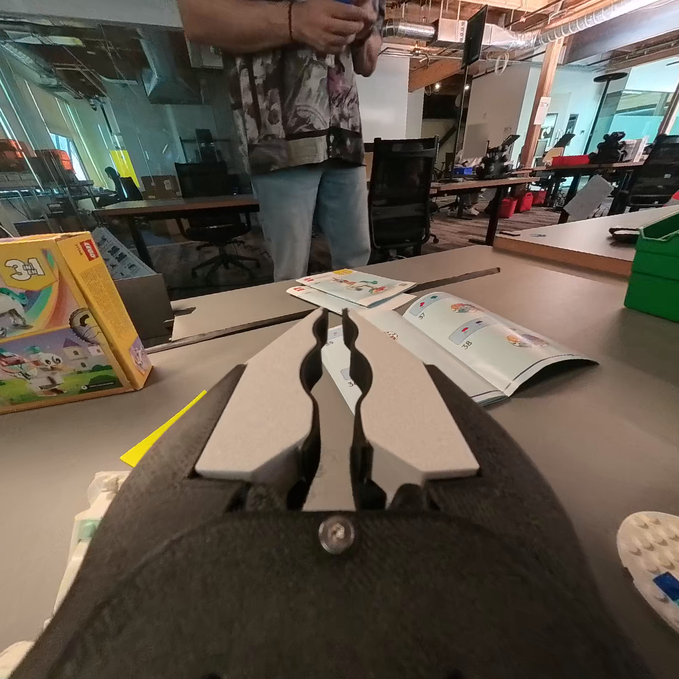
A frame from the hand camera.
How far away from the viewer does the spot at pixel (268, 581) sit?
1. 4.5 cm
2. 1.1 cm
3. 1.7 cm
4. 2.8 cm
1.
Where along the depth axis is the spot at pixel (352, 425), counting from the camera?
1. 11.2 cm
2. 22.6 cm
2.
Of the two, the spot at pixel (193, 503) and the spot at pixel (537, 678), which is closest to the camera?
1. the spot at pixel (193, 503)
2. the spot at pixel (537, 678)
2.
